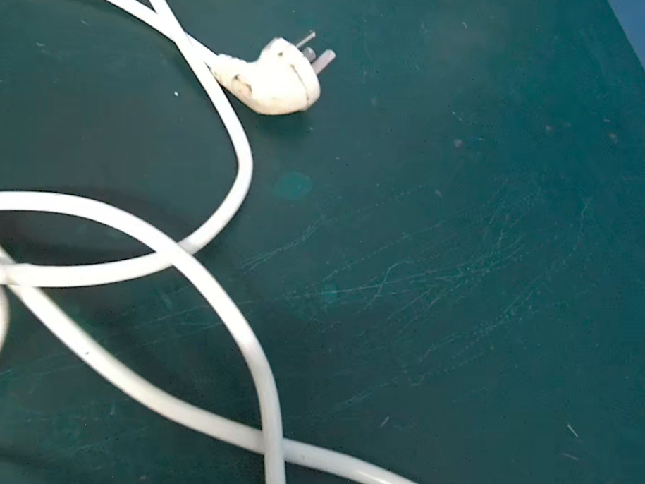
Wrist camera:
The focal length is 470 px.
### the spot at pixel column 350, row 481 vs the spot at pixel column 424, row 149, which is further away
the spot at pixel column 424, row 149

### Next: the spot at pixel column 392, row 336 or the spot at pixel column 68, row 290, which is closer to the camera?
the spot at pixel column 68, row 290

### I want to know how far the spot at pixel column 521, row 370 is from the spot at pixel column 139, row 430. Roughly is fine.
approx. 0.17m

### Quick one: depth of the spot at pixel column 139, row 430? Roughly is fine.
approx. 0.17m

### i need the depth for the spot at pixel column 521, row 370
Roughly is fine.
approx. 0.23m

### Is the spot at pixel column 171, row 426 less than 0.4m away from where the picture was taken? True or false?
true

